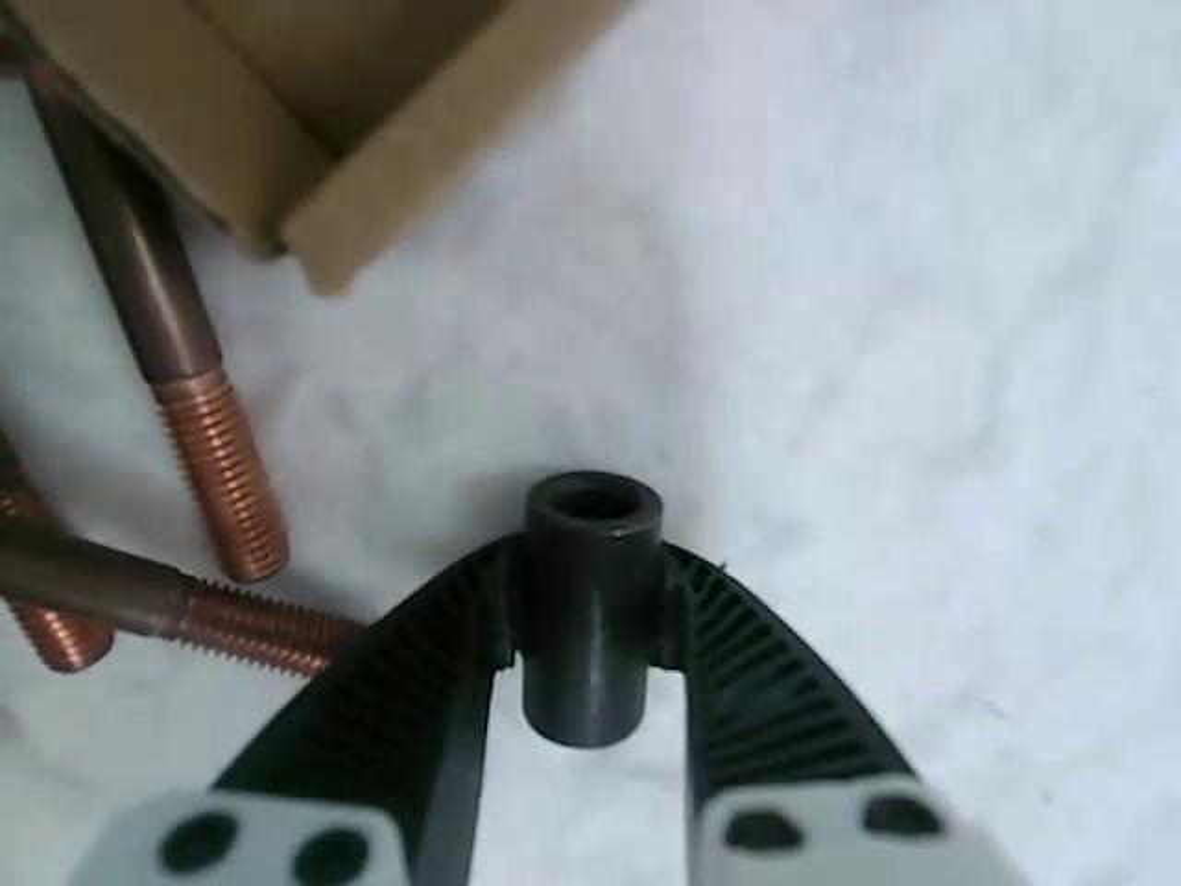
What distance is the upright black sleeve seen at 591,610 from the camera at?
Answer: About 11.1 cm.
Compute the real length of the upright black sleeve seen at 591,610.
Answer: 3.9 cm, roughly.
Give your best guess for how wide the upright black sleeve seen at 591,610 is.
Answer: It measures about 1.9 cm.
